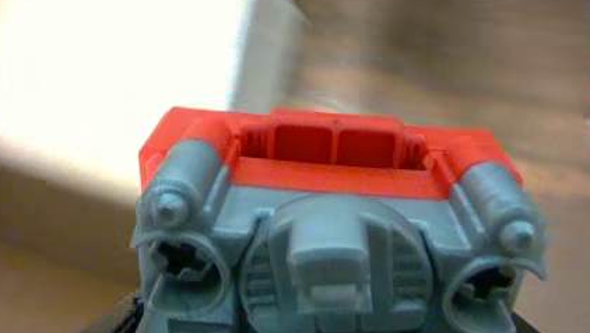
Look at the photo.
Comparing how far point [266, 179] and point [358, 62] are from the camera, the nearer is point [266, 179].
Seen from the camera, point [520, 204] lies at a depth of 2.4 inches.
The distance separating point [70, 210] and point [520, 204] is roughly 10.7 inches.
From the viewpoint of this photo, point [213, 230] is 2.5 inches away.
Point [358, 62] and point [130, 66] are 5.0 inches apart.
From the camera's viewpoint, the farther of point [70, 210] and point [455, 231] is point [70, 210].
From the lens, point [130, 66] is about 10.1 inches away.
